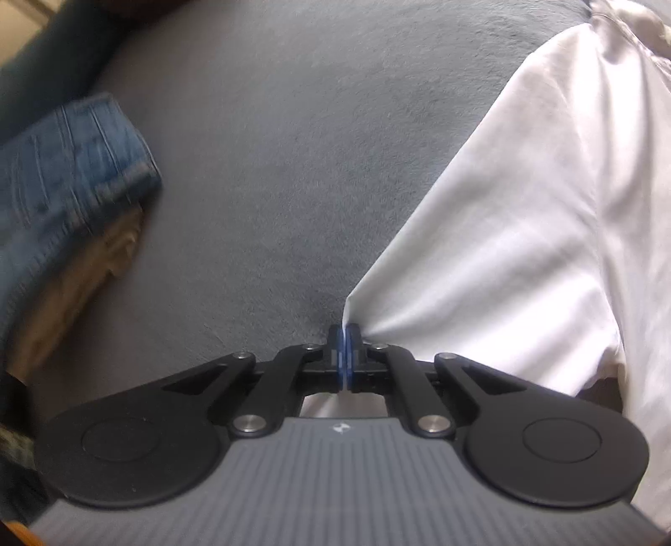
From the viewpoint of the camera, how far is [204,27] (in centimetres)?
30.6

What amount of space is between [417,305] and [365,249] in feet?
0.159

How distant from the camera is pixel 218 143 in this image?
231 millimetres

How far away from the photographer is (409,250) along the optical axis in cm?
15.0

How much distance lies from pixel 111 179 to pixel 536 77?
1.018 ft

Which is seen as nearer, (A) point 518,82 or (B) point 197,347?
(A) point 518,82

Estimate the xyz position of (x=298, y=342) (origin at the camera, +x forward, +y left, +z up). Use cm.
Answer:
(18.1, 2.7, -4.2)

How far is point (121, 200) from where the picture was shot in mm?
197

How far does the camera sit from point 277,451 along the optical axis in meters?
0.054

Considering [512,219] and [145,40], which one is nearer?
[512,219]

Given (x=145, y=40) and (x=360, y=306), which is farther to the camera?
(x=145, y=40)

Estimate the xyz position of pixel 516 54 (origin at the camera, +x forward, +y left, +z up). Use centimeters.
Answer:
(17.4, -13.8, 17.3)

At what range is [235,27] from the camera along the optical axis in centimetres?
27.8

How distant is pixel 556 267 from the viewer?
0.444 ft

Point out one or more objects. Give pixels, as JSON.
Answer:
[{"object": "folded blue denim jeans", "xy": [71, 168]}]

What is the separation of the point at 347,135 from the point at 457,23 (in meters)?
0.157

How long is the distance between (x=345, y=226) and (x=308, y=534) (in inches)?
6.51

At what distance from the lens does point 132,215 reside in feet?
0.730
